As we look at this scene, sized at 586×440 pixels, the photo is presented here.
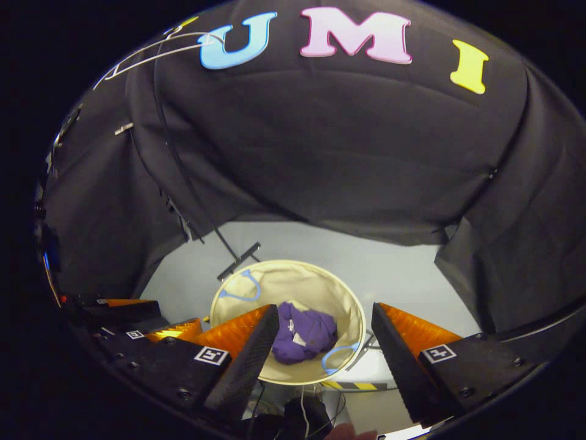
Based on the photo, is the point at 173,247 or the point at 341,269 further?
the point at 173,247

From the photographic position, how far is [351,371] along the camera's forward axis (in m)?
0.455

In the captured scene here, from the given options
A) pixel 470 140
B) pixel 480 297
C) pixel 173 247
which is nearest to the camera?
pixel 470 140

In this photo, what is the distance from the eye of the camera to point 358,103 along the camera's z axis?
1.688 feet

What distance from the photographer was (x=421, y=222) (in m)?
0.882

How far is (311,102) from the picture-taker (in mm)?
556

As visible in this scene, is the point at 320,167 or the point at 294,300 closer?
the point at 294,300

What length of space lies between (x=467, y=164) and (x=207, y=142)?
1.165m

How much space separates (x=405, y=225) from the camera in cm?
91.7

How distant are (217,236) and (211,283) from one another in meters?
0.356

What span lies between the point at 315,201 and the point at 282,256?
1.189 ft

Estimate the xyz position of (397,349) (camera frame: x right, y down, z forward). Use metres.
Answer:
(0.054, 0.082, 0.074)

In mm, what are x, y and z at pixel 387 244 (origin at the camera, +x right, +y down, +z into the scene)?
(500, 146, 944)

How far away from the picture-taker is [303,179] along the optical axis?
33.63 inches

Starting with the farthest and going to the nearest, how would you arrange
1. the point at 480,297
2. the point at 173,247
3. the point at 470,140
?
the point at 173,247, the point at 480,297, the point at 470,140

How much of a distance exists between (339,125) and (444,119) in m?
0.391

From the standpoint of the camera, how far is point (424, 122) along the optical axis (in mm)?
488

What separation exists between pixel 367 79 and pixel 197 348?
0.729 metres

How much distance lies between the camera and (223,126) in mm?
704

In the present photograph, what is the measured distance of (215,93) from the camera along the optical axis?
580 mm

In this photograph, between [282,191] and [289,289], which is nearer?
[289,289]

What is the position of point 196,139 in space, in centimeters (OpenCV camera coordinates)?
(-47.8, -42.9, 78.7)

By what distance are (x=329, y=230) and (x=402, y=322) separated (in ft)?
3.216
